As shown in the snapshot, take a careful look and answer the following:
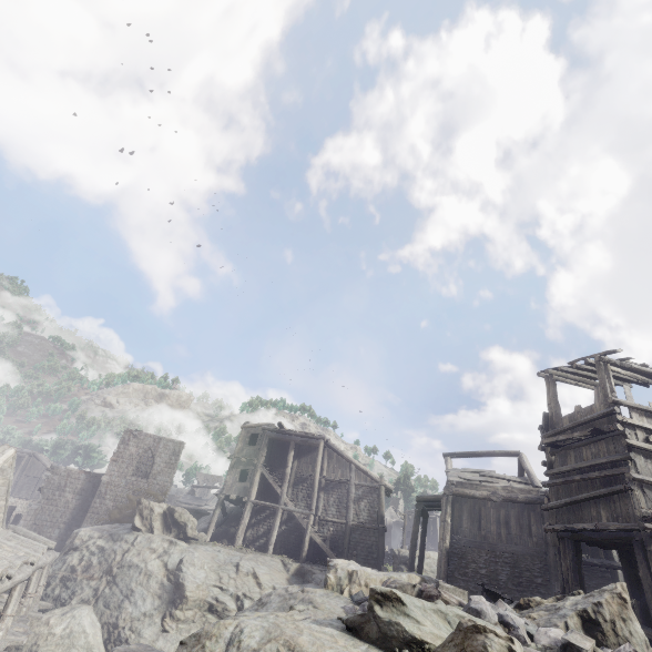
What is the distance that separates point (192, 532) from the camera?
21632mm

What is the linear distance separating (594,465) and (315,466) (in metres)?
19.2

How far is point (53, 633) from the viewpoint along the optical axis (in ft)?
51.0

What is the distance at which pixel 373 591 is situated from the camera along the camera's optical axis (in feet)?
17.2

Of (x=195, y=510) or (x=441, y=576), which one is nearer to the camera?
(x=441, y=576)

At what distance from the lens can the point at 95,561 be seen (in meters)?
19.9

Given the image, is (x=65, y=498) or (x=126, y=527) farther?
(x=65, y=498)

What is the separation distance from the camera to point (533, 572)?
17.1 metres

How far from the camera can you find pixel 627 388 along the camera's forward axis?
476 inches

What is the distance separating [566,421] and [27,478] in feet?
219

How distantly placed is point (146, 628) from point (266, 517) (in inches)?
437

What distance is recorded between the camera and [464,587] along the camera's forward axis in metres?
17.6

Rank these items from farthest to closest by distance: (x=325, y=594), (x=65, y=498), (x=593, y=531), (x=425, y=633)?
1. (x=65, y=498)
2. (x=593, y=531)
3. (x=325, y=594)
4. (x=425, y=633)

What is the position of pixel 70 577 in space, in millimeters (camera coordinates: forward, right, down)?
(19169, -14182, 14006)

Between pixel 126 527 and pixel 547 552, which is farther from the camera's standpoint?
pixel 126 527

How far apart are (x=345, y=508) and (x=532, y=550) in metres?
13.3

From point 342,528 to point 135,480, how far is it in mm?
21075

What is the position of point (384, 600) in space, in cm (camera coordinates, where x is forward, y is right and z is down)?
(520, 87, 413)

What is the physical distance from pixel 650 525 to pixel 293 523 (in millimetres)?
22768

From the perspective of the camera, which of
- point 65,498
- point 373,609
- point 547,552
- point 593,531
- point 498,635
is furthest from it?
point 65,498

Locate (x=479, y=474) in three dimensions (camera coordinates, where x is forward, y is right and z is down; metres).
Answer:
(21.80, 9.51, 9.27)

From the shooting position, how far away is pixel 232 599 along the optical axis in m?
18.5

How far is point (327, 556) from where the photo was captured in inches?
996
